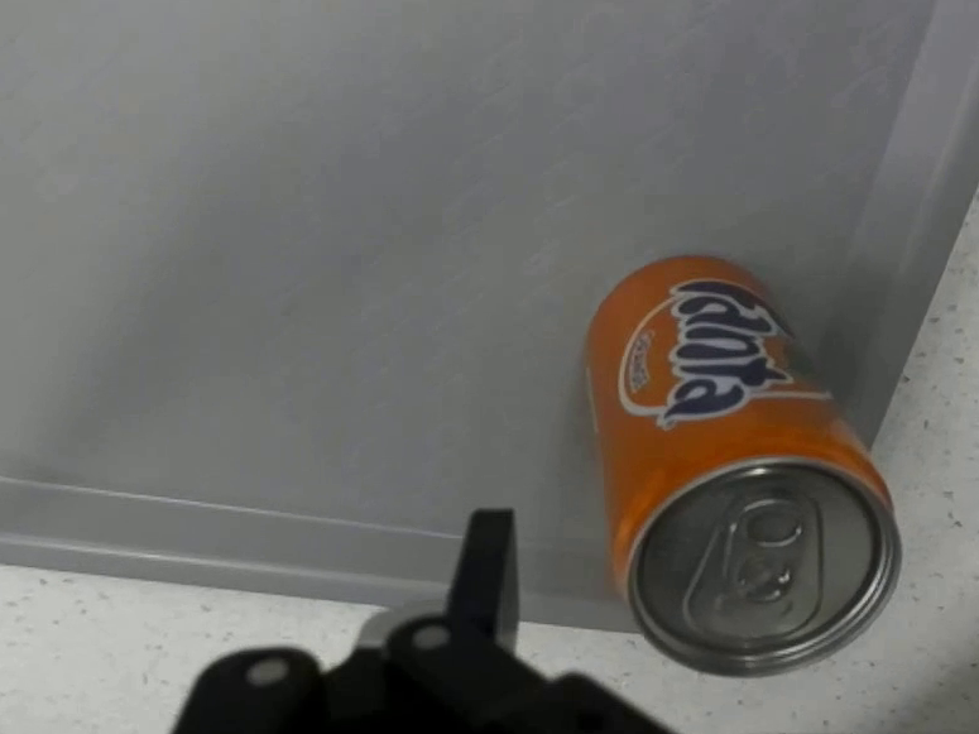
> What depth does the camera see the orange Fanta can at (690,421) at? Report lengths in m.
Looks like 0.181 meters.
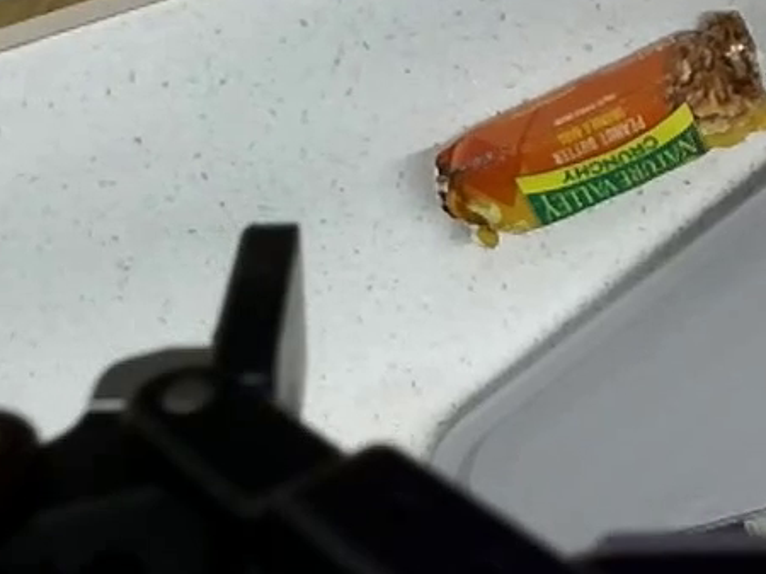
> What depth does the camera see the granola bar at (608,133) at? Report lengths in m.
Looks like 0.440 meters.
